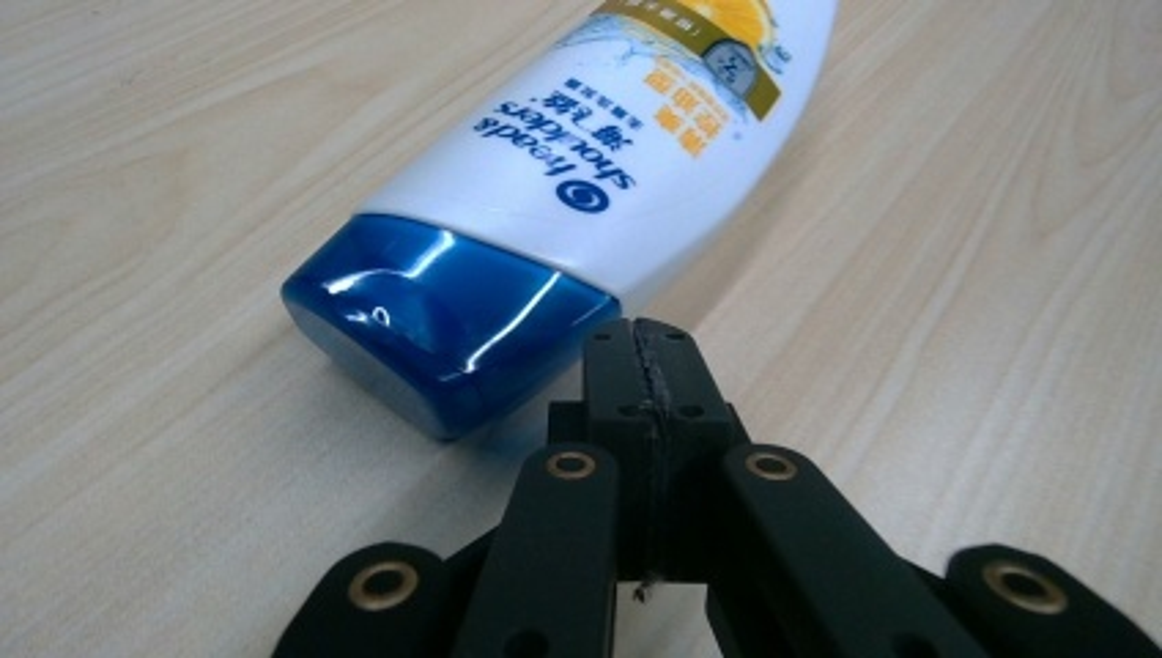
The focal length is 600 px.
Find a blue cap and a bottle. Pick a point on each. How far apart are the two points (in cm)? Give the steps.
Blue cap: pixel (453, 322), depth ≈ 10.3 cm
Bottle: pixel (527, 234), depth ≈ 11.0 cm
Offset in the image plane ≈ 2.0 cm
Depth offset = 11.0 - 10.3 = 0.7 cm
Straight-line distance = sqrt(offset in the image plane^2 + depth offset^2) = sqrt(2.0^2 + 0.7^2) = 2.1 cm
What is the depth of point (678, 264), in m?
0.128
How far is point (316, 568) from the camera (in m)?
0.112
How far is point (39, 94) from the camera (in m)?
0.160
